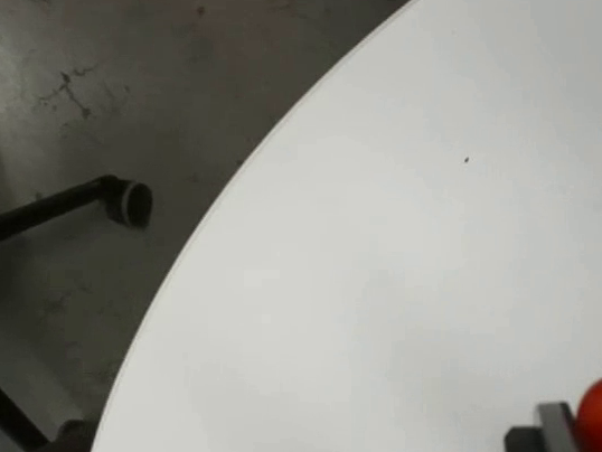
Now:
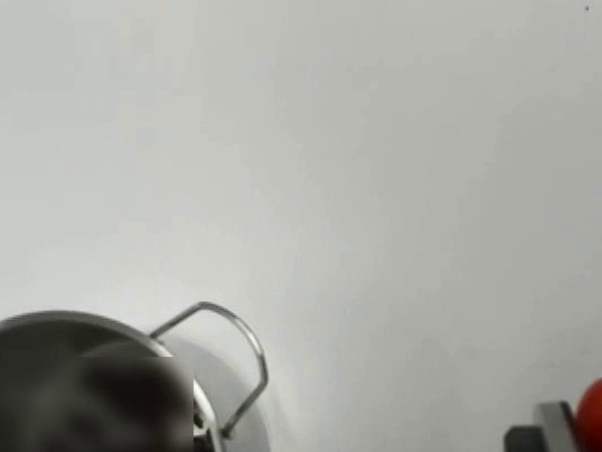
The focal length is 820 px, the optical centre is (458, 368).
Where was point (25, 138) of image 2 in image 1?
[328, 379]
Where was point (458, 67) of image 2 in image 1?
out of view
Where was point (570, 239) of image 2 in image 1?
out of view
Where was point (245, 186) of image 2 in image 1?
[503, 366]
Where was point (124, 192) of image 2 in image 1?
[415, 398]
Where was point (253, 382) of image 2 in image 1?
out of view
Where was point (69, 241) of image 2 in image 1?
[389, 444]
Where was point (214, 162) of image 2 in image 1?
[473, 355]
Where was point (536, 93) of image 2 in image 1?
out of view
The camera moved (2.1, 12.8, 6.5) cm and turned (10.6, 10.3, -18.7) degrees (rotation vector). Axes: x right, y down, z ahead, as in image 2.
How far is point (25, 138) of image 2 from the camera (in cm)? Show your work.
Match in image 1: (328, 379)
Lens distortion: small
Without the rotation = (328, 379) rotated by (-10.6, -10.3, 18.7) degrees = (148, 464)
Shift in y = 464 − 138 = 326 px
Pixels from centre = 464 − 368 = 96 px
Depth = (focal length × move down − pixels from centre × move ahead) / shift = (820 × 12.8 − 96 × 6.5) / 326 = (10496 − 624) / 326 = 9872 / 326 = 30.3 cm
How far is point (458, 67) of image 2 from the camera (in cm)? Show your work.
Match in image 1: out of view, so can't triangulate
Depth by eye ≈ 29.6 cm
